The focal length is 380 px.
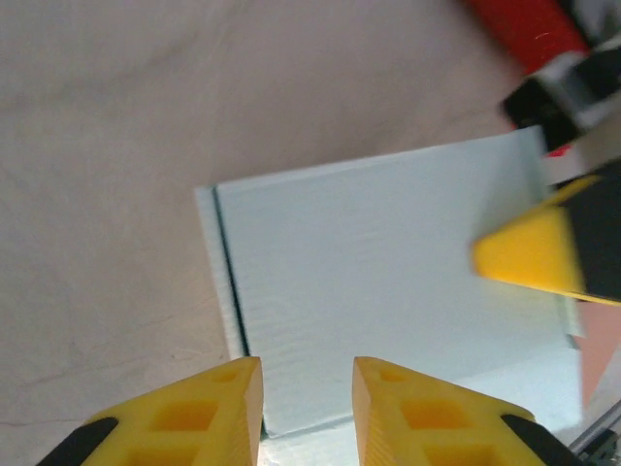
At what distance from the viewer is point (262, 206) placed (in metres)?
0.152

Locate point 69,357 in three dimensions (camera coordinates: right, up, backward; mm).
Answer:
(-100, -52, -159)

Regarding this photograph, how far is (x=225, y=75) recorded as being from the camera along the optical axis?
186mm

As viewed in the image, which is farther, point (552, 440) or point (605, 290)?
point (605, 290)

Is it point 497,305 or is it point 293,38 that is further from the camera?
point 293,38

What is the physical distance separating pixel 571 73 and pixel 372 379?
0.633 ft

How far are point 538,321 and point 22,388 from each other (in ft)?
0.721

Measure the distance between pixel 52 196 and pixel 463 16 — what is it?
0.954ft

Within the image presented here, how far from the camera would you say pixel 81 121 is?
6.11 inches

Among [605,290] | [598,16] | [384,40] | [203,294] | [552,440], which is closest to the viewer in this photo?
[552,440]

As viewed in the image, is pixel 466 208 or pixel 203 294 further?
pixel 203 294

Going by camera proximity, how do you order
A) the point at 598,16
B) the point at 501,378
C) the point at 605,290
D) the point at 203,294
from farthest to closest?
the point at 598,16, the point at 203,294, the point at 501,378, the point at 605,290

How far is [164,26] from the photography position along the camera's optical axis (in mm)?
169

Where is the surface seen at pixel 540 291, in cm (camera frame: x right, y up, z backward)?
(10.7, -2.6, -17.0)

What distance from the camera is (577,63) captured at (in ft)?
0.603

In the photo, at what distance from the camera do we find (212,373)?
8.0 centimetres

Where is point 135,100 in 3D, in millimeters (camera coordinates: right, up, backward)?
(-74, 59, -166)

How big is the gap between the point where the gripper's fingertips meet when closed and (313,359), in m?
0.062

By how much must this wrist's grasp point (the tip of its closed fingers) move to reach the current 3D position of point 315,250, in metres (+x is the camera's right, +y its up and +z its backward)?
(0.004, 0.028, -0.062)

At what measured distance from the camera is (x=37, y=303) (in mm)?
152

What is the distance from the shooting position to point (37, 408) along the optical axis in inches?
6.08

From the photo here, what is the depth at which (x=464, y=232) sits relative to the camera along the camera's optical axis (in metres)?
0.167

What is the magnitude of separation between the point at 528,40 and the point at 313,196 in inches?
9.42

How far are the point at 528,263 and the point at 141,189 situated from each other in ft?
0.550

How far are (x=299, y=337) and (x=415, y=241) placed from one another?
6.3cm

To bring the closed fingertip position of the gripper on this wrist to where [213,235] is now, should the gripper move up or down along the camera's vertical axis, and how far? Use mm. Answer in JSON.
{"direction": "up", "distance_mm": 35}

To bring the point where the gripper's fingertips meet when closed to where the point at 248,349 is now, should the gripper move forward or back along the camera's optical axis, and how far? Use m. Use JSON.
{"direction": "forward", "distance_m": 0.059}
